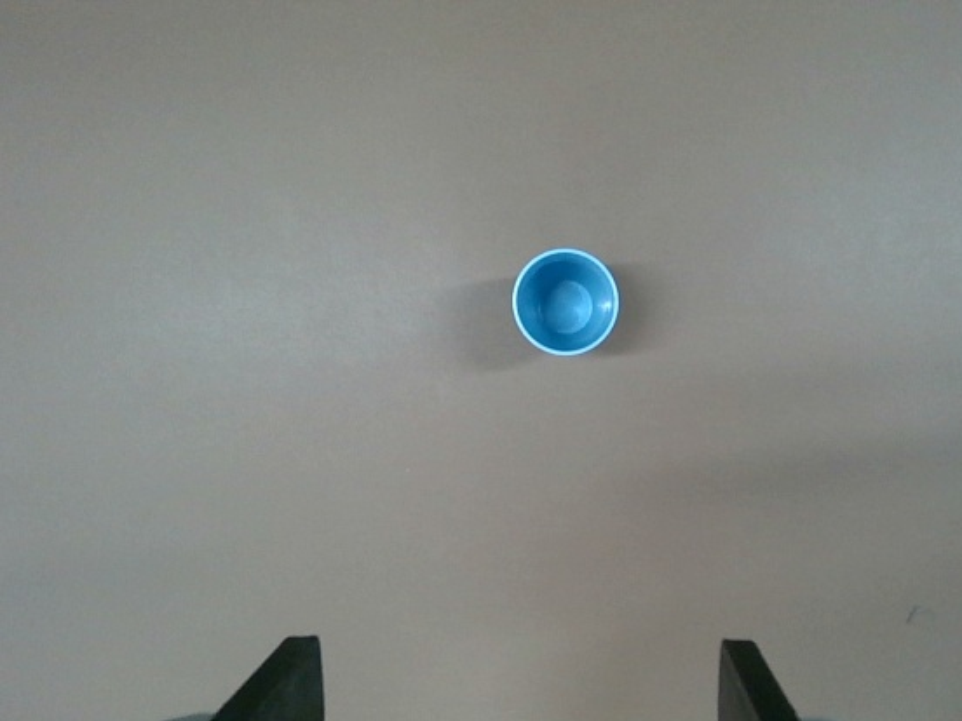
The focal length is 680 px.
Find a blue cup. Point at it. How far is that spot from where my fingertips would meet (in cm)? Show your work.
Where the fingertips would meet: at (520, 680), depth ≈ 16.4 cm
Blue cup: at (567, 295), depth ≈ 57.5 cm
Forward = object depth − fingertip depth = 57.5 − 16.4 = 41.1 cm
Right of the fingertips ≈ 1.4 cm
Down from the fingertips ≈ -17.3 cm
Straight-line distance = √(forward² + right² + down²) = √(41.1² + 1.4² + (-17.3)²) = 44.6 cm
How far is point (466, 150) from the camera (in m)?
0.57
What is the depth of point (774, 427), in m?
0.61
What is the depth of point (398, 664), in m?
0.64
